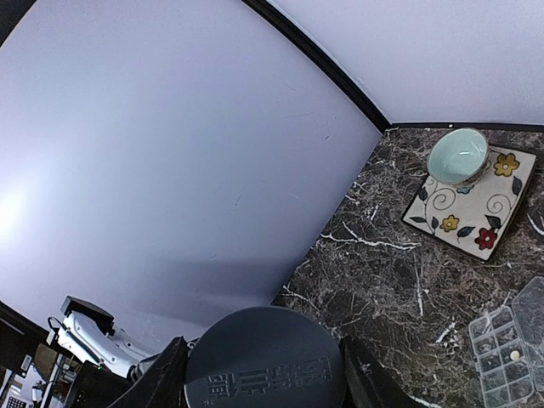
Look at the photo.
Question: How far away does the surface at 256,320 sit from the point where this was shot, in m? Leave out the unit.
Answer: 0.085

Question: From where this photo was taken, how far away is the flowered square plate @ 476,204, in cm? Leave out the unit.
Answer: 39.7

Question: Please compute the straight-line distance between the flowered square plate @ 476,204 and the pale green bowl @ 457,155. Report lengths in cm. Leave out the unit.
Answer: 9.6

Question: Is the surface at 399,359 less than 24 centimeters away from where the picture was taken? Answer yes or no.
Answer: No

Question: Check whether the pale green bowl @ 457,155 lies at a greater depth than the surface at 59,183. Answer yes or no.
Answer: No

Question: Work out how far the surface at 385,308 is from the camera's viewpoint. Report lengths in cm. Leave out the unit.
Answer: 45.2

